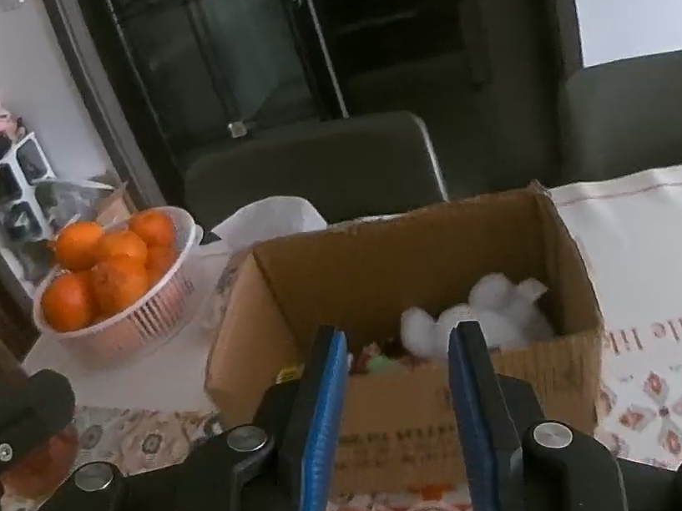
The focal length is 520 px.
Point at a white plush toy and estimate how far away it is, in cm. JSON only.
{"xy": [504, 307], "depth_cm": 36.6}
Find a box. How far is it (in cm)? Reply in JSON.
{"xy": [351, 277], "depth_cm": 40.9}
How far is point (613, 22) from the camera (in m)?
1.268
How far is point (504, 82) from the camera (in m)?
1.652
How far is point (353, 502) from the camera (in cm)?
34.8
